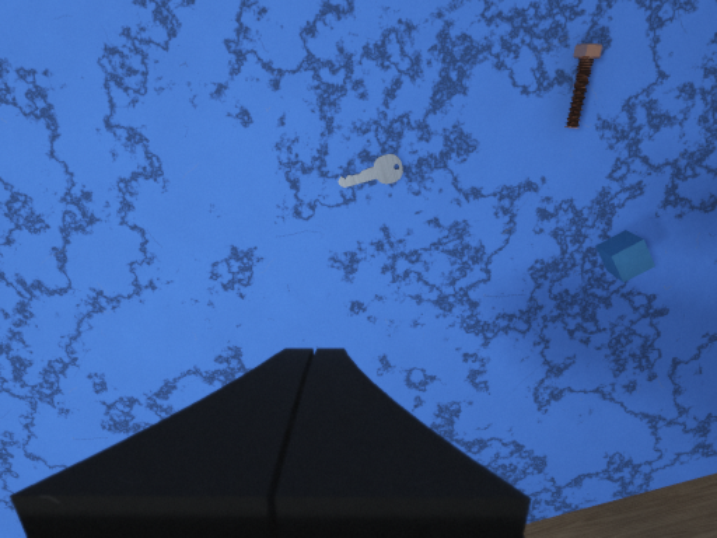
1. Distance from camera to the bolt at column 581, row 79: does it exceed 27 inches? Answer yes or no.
No.
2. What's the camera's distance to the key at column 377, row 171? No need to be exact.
Depth: 13 inches.
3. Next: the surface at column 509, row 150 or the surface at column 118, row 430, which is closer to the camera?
Should be the surface at column 509, row 150.
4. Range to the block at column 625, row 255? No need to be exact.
13 inches or so.
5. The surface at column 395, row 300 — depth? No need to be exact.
The camera is 14 inches from the surface at column 395, row 300.
